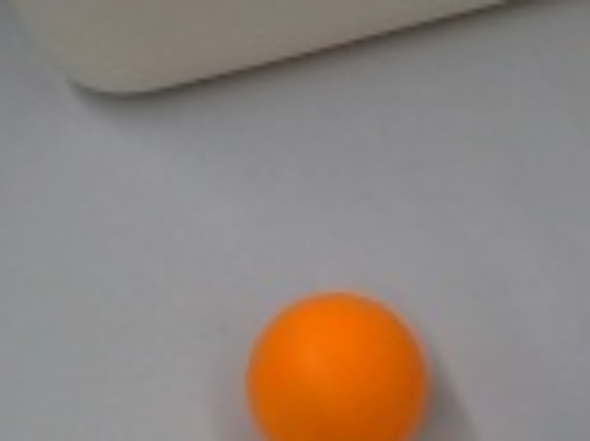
Does this frame include the ball?
Answer:
yes
Please report the distance between the lens and the spot at pixel (264, 176).
Answer:
11.0 in
